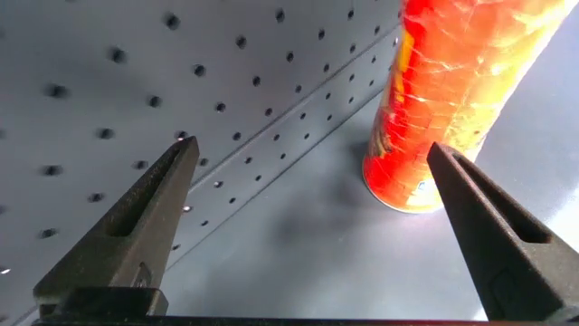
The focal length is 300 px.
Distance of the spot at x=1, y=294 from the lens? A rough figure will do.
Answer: Roughly 5 inches
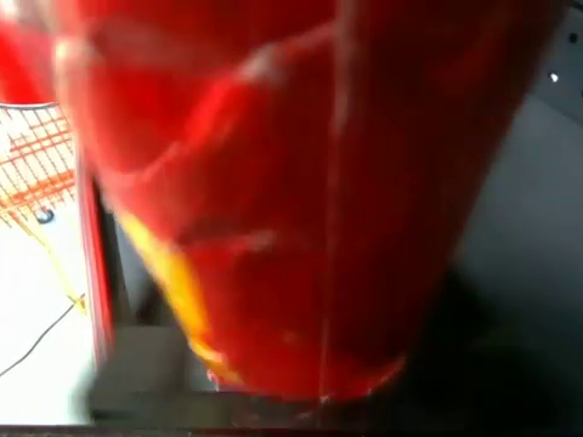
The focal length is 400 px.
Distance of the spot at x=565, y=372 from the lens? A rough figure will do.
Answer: Roughly 7 inches
